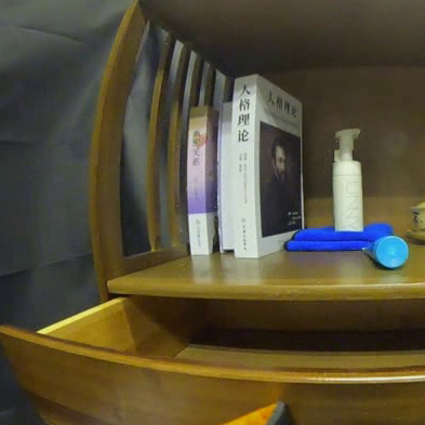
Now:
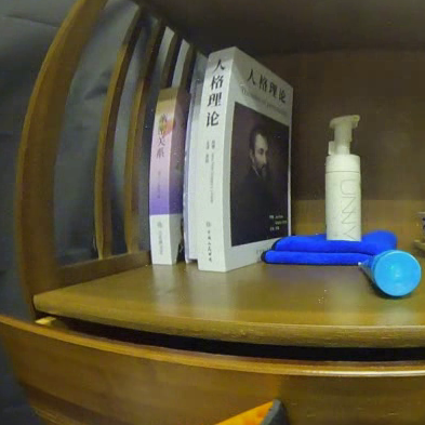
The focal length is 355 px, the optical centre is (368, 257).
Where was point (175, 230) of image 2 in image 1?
[211, 226]
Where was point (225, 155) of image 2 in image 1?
[255, 165]
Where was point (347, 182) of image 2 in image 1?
[351, 184]
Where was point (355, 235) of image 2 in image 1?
[358, 226]
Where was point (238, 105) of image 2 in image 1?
[262, 123]
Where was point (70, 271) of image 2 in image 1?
[131, 261]
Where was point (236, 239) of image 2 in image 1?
[265, 232]
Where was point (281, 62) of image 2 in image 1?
[290, 79]
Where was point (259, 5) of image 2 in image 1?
[271, 33]
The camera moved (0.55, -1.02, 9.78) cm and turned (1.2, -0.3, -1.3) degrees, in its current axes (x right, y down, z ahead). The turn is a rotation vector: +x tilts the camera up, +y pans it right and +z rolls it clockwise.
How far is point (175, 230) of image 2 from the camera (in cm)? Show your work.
Match in image 1: (211, 226)
Lens distortion: too large to triangulate
Estimated depth ~ 36.2 cm
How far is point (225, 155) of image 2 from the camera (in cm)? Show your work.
Match in image 1: (255, 165)
Lens distortion: too large to triangulate
Estimated depth ~ 30.8 cm
